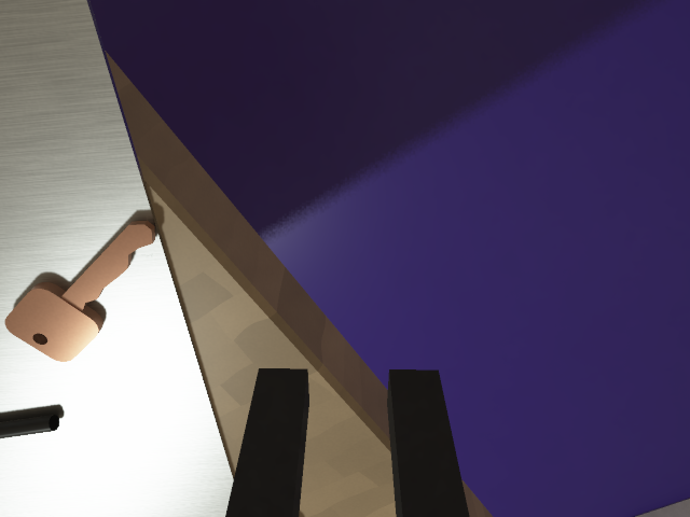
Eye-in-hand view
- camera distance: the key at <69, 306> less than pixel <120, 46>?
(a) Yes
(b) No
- a
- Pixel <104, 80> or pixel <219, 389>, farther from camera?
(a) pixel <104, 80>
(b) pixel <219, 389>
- b
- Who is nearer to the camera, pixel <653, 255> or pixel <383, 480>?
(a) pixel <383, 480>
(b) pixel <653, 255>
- a
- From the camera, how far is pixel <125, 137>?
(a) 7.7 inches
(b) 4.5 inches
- b
